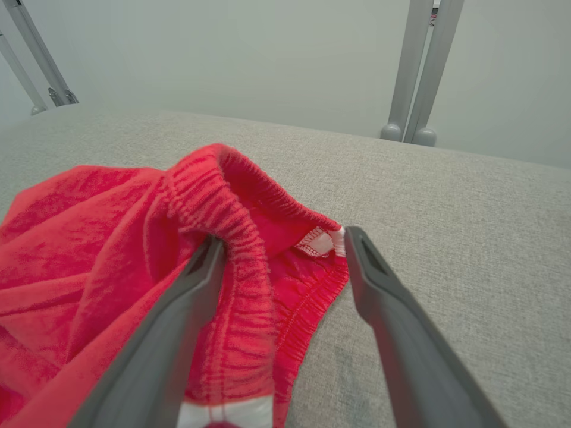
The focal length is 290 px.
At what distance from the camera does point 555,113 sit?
1.611ft

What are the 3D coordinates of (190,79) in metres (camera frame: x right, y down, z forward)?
(-0.234, -0.334, 0.713)

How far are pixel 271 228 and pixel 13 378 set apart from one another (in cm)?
13.6

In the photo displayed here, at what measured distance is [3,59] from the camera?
69.1cm

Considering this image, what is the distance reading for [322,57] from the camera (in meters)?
0.57

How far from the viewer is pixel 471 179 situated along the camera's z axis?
0.28 m

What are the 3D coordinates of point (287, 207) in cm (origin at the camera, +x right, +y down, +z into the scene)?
(0.1, -0.3, 14.8)

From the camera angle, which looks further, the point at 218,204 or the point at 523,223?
the point at 523,223

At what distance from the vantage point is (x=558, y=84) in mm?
463

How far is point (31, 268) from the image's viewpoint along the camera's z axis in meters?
0.13

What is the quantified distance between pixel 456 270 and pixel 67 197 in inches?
9.98

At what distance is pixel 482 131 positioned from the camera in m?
0.56

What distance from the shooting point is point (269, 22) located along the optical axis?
1.837 ft

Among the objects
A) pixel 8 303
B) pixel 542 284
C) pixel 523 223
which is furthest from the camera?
pixel 523 223

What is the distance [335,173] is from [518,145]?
1.542 ft

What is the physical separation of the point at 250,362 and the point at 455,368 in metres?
0.05

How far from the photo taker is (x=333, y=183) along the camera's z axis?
27.5cm

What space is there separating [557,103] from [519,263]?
0.45 m

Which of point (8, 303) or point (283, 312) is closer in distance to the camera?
point (8, 303)

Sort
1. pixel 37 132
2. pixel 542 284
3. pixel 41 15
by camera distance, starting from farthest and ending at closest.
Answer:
pixel 41 15 → pixel 37 132 → pixel 542 284

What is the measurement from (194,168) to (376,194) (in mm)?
201

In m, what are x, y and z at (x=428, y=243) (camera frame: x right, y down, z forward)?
(0.106, 0.022, 0.220)

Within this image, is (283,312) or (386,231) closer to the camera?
(283,312)
